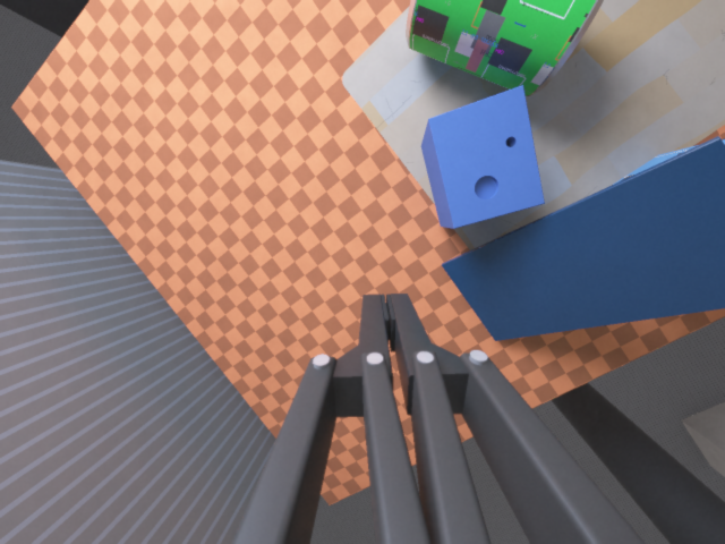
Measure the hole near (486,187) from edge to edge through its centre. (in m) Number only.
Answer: 0.016
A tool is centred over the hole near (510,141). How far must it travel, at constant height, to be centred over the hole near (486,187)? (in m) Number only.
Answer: 0.031
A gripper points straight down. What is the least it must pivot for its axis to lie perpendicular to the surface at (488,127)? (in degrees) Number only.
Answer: 0
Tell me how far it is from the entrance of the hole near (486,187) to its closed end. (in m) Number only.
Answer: 0.005
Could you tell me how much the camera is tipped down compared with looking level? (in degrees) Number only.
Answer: 77
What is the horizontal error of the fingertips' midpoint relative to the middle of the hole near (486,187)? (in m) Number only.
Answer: 0.088
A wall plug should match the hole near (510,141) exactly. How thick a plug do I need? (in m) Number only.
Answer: 0.006
